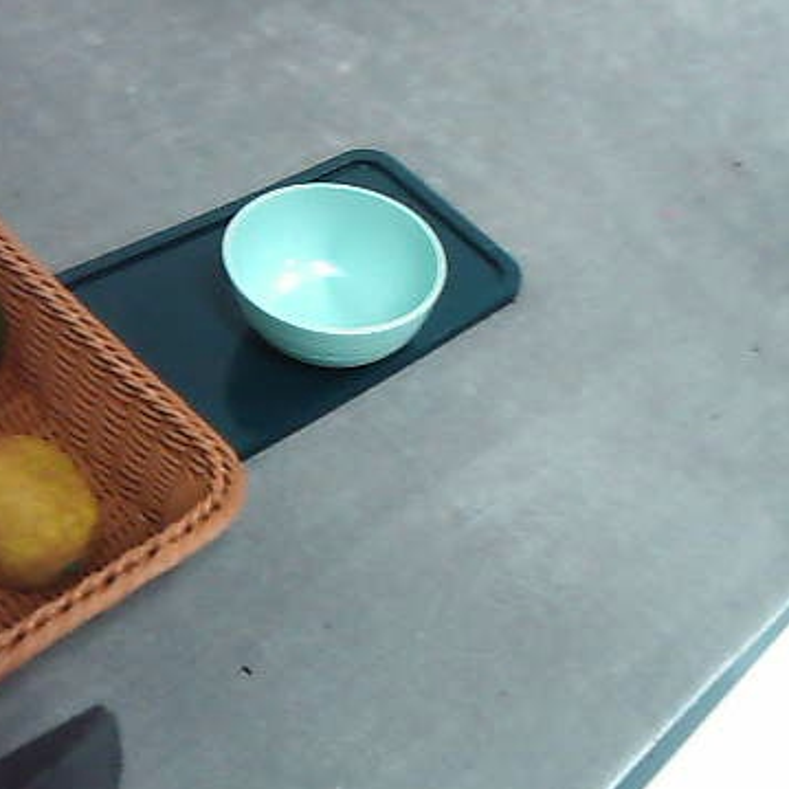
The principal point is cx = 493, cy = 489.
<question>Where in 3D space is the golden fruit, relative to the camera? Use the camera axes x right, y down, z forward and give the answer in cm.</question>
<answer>-19.8, 1.0, 42.6</answer>
